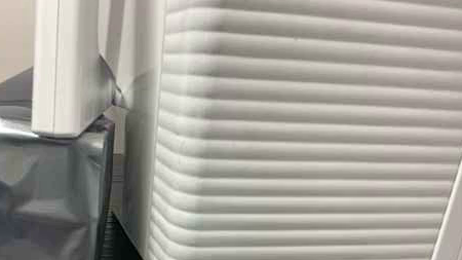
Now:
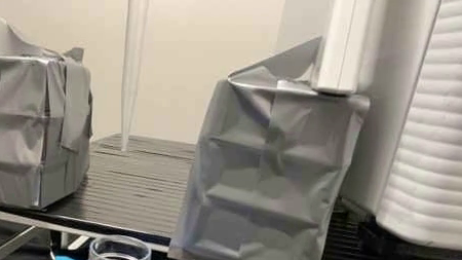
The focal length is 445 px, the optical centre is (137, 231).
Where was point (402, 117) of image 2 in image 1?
[153, 154]
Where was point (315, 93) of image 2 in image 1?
[36, 135]
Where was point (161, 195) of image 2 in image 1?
out of view
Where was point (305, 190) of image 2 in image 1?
[55, 253]
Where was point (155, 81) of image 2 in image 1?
out of view
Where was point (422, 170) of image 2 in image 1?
[170, 223]
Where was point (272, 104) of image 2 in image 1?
out of view
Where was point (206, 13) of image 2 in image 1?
[18, 5]
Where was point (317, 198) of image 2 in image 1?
out of view
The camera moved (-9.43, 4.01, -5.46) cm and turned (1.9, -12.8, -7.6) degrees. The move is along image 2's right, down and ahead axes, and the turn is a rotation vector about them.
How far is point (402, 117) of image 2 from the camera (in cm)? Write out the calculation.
Match in image 1: (153, 154)
Lens distortion: small
Without the rotation = (153, 154) rotated by (-1.9, 12.8, 7.6) degrees = (264, 176)
Disparity in x = 264 - 402 = -138 px
Pixels from centre = 264 - 137 = 127 px
Depth = (focal length * move right - pixels from centre * move ahead) / disparity = (445 * (-9.43) - 127 * (-5.46)) / (-138) = (-4196.35 - (-693.42)) / (-138) = -3502.93 / (-138) = 25.4 cm
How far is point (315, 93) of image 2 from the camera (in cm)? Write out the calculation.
Match in image 1: (36, 135)
Lens distortion: small
Without the rotation = (36, 135) rotated by (-1.9, 12.8, 7.6) degrees = (149, 147)
Disparity in x = 149 - 315 = -166 px
Pixels from centre = 149 - 137 = 12 px
Depth = (focal length * move right - pixels from centre * move ahead) / disparity = (445 * (-9.43) - 12 * (-5.46)) / (-166) = (-4196.35 - (-65.52)) / (-166) = -4130.83 / (-166) = 24.9 cm
